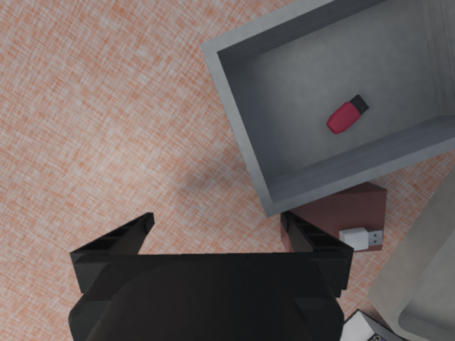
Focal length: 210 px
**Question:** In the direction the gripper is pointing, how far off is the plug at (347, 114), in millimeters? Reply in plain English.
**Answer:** Close to 26 millimeters.

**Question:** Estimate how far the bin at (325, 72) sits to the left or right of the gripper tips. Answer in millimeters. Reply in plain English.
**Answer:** 84 millimeters right, roughly.

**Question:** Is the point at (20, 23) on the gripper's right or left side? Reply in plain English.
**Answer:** It's left for the point at (20, 23).

